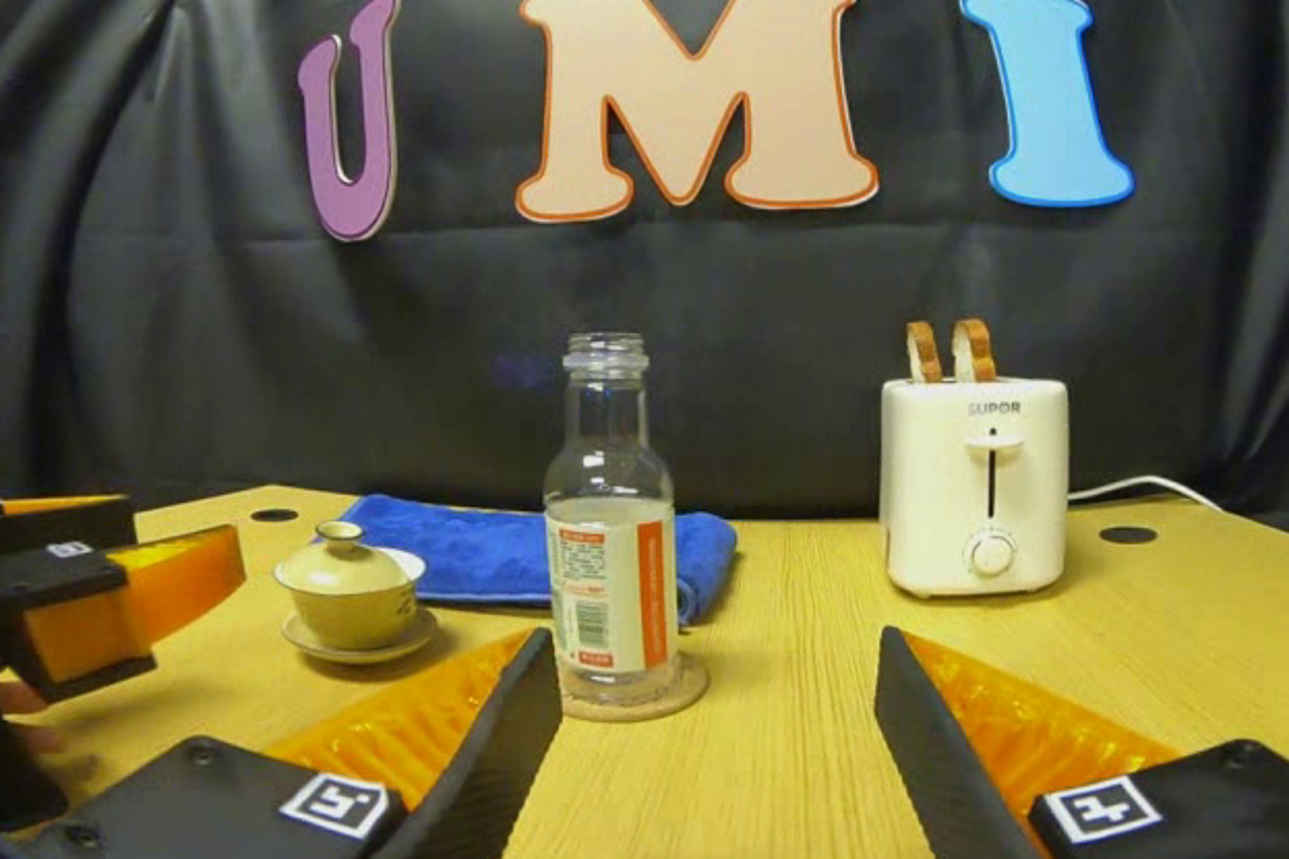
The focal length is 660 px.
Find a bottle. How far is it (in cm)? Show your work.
Location: (611, 526)
Endpoints: (547, 523), (671, 516)
Apparent size = √((671 - 547)² + (523 - 516)²) = 124 px
Actual size ≈ 5.9 cm
Distance from the camera = focal length × actual size / apparent size = 660 × 5.9 / 124 = 31.4 cm
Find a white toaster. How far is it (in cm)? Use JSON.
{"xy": [975, 483], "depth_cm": 42.3}
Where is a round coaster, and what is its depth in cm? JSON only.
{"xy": [681, 692], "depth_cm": 31.4}
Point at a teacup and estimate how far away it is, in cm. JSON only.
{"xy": [352, 590], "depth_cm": 29.3}
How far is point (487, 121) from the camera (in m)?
0.669
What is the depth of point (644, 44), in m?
0.644
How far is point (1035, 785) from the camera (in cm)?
7.6
